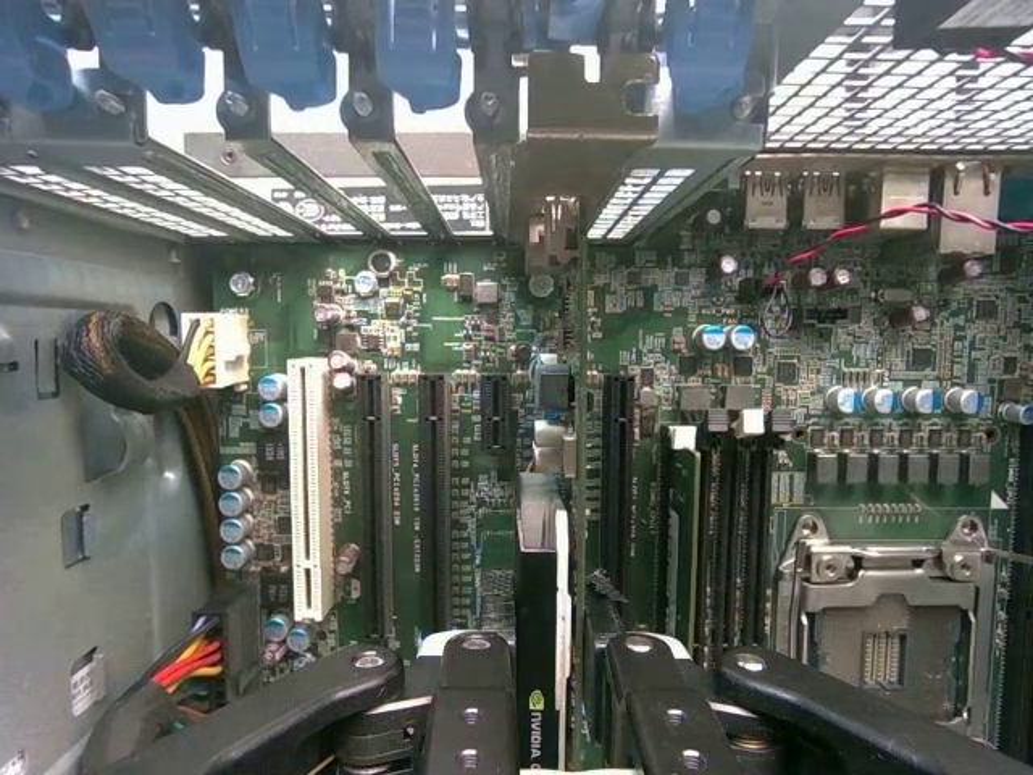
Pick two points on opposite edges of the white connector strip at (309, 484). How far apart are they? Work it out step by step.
True size ≈ 8.6 cm
Endpoints: (307, 358), (313, 620)
Size in pixels = sqrt((313 - 307)^2 + (620 - 358)^2) = 262 px
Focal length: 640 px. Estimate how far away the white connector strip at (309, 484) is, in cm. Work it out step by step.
Depth = focal length * true size / size in pixels = 640 * 8.6 / 262 = 21.0 cm
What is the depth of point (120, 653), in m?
0.176
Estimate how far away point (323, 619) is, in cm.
22.1
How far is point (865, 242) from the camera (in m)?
0.203
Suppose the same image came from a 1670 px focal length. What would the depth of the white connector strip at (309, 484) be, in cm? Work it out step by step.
Depth = focal length * true size / size in pixels = 1670 * 8.6 / 262 = 54.8 cm
